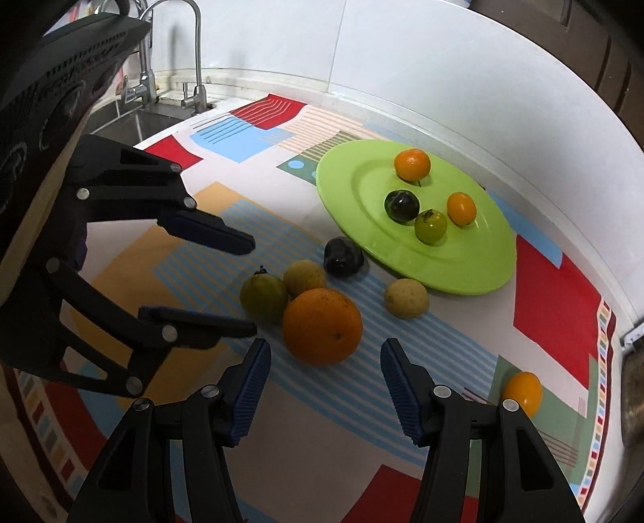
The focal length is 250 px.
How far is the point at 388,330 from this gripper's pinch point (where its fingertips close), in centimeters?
4.7

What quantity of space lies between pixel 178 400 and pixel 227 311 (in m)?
0.063

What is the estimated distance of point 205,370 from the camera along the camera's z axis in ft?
0.402

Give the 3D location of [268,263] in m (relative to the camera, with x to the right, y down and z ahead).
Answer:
(-0.040, -0.009, 0.170)

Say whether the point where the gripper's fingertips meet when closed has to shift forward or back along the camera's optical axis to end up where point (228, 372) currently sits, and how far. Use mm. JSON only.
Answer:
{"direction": "back", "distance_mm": 42}

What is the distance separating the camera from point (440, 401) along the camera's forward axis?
69 mm

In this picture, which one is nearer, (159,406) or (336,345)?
(159,406)

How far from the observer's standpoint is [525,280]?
207 mm

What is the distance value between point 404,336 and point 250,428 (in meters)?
0.109

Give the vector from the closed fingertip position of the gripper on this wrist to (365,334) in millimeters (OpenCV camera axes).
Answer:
(24, 0, 22)

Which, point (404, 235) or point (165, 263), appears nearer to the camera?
point (165, 263)

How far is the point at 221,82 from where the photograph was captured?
36.6cm

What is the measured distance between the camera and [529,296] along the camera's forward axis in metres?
0.196

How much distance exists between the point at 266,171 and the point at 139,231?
0.449 feet

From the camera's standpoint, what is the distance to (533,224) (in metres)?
0.250

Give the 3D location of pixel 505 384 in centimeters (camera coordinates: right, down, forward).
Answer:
(13.9, 8.3, 14.2)

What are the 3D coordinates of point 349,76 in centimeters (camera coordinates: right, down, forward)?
(3.5, -29.4, 27.5)

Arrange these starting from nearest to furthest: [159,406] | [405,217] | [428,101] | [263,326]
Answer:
[159,406], [263,326], [405,217], [428,101]

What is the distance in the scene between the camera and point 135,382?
67 mm

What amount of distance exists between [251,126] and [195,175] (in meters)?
0.132

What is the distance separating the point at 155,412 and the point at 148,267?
0.127m

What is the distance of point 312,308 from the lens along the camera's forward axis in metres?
0.118

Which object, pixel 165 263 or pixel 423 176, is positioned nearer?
pixel 165 263

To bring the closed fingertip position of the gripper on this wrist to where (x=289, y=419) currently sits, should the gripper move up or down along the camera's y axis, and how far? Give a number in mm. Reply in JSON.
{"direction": "down", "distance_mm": 40}

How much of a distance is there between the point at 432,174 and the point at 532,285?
17.6 centimetres

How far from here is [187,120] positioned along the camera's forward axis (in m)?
0.303

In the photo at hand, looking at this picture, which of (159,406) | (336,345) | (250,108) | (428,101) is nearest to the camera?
(159,406)
